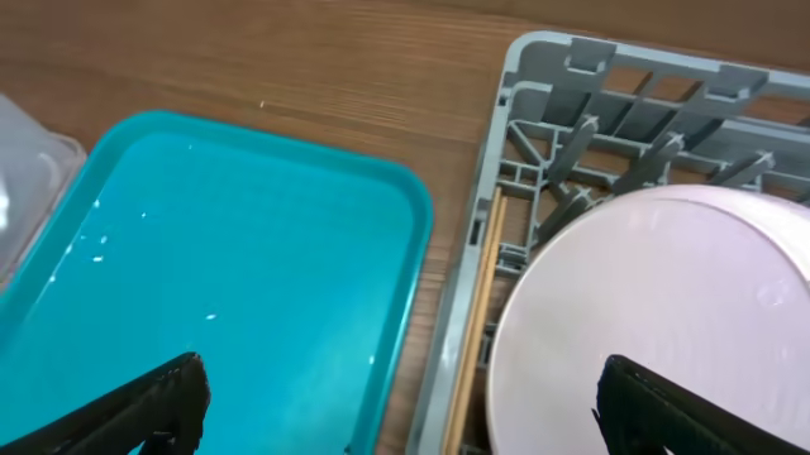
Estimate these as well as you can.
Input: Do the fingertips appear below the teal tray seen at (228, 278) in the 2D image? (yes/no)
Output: Yes.
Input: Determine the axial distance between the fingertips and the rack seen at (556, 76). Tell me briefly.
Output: Approximately 9.8 inches.
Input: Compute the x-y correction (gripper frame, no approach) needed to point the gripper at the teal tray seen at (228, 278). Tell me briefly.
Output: Go 5.4 inches to the left and 4.0 inches down.
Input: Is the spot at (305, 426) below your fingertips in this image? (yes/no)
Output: Yes.
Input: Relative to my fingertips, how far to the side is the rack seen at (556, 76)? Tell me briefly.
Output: Close to 4.4 inches to the right.
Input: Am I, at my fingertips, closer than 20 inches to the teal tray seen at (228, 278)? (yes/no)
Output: Yes.
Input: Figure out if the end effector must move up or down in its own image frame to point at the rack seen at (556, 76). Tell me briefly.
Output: Shift up.
